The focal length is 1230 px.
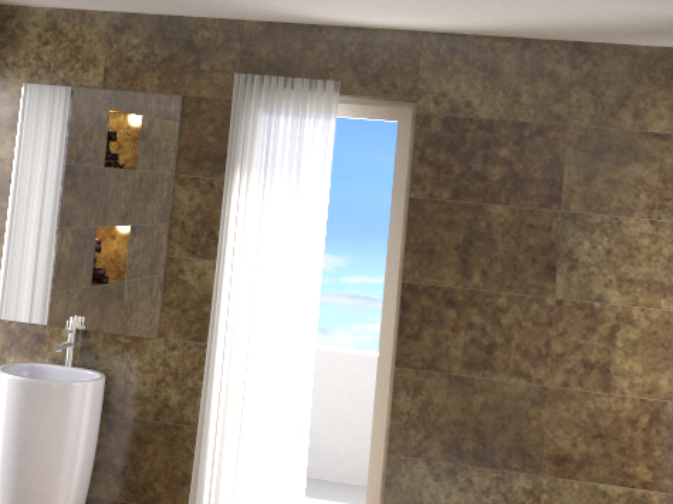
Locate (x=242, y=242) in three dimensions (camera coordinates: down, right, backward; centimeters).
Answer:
(-5, -41, -536)

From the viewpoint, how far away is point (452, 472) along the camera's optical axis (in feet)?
17.3

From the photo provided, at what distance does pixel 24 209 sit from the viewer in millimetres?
5577

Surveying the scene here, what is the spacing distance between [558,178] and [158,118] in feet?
5.80

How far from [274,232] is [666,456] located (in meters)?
1.82

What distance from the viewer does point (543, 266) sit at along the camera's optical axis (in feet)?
17.0

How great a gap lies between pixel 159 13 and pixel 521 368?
7.19 feet

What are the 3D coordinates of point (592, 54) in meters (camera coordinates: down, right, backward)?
(-0.83, 1.07, -5.11)

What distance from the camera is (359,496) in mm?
7694

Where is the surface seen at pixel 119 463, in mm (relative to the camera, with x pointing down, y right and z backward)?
(905, -948, -5538)

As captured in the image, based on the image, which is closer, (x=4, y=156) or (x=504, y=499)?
(x=504, y=499)

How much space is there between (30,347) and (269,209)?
4.15ft

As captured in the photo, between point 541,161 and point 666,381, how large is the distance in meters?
1.00

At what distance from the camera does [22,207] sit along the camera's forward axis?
5.58 meters

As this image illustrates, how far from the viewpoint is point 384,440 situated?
5432 millimetres

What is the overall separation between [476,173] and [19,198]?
207 cm

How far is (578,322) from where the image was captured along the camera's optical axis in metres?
5.17

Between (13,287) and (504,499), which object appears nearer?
(504,499)

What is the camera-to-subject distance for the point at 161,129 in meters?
5.45

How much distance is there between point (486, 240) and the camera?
522 cm

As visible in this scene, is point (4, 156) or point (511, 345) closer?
point (511, 345)
